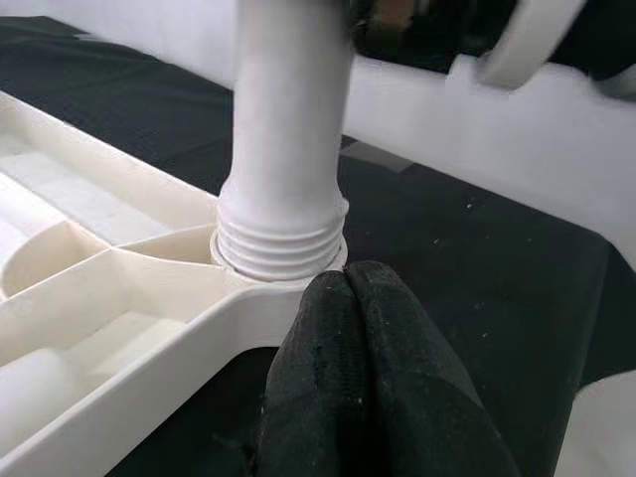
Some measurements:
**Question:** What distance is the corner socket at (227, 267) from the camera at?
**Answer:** About 17 centimetres.

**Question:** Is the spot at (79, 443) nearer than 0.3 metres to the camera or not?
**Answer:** Yes.

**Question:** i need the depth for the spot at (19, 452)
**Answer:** About 10 centimetres.

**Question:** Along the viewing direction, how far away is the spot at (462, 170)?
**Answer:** About 39 centimetres.

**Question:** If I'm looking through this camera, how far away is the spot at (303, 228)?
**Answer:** About 16 centimetres.

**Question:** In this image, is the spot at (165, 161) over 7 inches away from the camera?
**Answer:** Yes.

